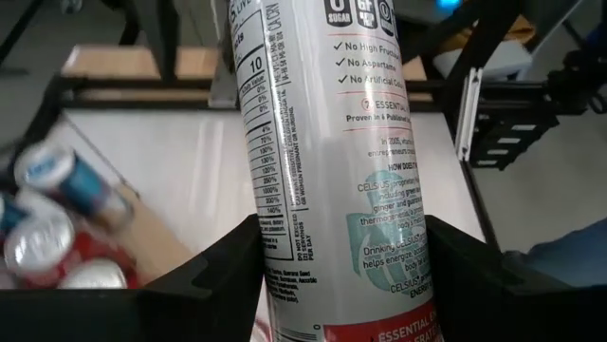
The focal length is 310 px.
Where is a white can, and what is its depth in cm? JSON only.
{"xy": [323, 94], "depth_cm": 7.6}
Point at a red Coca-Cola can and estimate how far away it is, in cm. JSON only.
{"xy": [53, 241], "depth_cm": 26.8}
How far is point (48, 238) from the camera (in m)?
0.269
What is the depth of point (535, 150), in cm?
151.7
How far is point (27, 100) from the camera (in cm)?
166.2
